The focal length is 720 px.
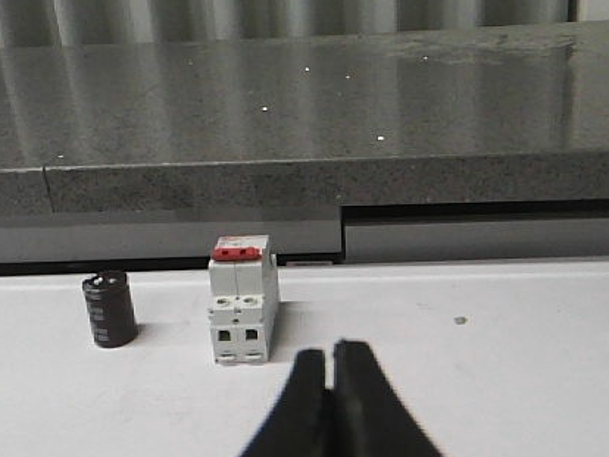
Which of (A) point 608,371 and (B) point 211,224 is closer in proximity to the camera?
(A) point 608,371

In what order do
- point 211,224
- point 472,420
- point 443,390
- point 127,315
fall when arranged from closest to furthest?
1. point 472,420
2. point 443,390
3. point 127,315
4. point 211,224

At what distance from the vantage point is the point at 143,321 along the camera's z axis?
0.540m

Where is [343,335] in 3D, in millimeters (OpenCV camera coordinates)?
(27, 74, 500)

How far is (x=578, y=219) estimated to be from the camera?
1.867 ft

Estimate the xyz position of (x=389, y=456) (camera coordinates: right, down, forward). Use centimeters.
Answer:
(0.9, 2.5, 8.1)

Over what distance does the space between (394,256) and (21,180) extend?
0.995 feet

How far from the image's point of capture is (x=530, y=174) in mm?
536

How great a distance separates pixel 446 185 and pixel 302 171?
11.0 cm

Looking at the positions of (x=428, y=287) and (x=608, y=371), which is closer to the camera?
(x=608, y=371)

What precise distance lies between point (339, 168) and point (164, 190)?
0.139 meters

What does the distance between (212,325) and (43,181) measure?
0.207 m

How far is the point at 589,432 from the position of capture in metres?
0.394

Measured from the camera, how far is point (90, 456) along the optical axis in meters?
0.411

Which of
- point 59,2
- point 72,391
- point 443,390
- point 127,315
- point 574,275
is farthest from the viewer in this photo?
point 59,2

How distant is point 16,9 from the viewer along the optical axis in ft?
3.643

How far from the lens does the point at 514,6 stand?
40.89 inches

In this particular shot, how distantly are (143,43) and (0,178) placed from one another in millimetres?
578

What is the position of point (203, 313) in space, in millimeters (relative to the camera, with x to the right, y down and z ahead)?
(-74, 63, 542)

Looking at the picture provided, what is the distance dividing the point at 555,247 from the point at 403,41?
0.494m

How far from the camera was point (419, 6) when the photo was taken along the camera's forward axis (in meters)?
1.052

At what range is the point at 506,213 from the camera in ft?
1.936

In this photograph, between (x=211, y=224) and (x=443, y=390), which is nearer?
(x=443, y=390)
